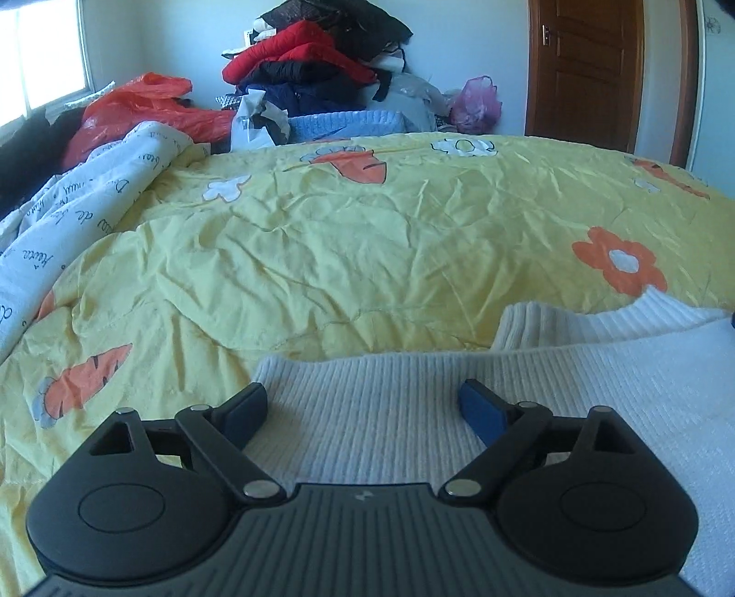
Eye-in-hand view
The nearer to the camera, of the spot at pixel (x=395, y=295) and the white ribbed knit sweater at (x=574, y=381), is the white ribbed knit sweater at (x=574, y=381).
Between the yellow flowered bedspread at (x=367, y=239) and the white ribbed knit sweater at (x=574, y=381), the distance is 18 cm.
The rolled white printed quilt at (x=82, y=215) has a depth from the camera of 27 cm.
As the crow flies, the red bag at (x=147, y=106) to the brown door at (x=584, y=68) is 237 cm.
